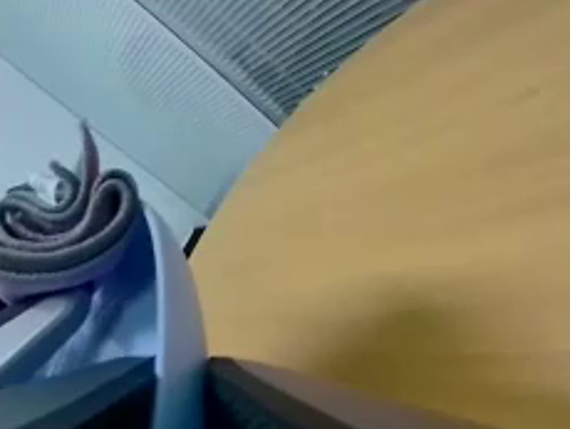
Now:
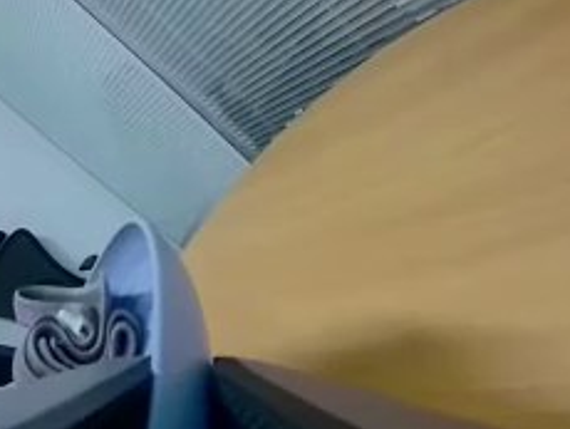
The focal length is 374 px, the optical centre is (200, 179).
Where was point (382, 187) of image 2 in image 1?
[420, 144]
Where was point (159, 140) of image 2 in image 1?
[182, 107]
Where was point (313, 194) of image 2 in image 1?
[346, 154]
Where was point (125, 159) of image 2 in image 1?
[147, 128]
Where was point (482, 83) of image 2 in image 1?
[521, 37]
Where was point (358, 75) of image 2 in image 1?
[388, 33]
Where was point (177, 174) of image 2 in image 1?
[200, 142]
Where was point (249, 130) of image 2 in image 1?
[275, 93]
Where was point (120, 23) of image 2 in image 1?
out of view
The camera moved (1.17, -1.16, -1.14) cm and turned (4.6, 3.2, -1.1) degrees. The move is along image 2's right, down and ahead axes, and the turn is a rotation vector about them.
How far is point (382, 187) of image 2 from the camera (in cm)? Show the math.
In image 1: (420, 144)
Lens distortion: too large to triangulate
Estimated depth ≈ 38.6 cm
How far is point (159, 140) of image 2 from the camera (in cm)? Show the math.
In image 1: (182, 107)
Lens distortion: small
Without the rotation = (182, 107) rotated by (-4.6, -3.2, 1.1) degrees = (162, 137)
Shift in x = 162 - 159 = 3 px, too small to triangulate
Estimated depth ≈ 141.0 cm
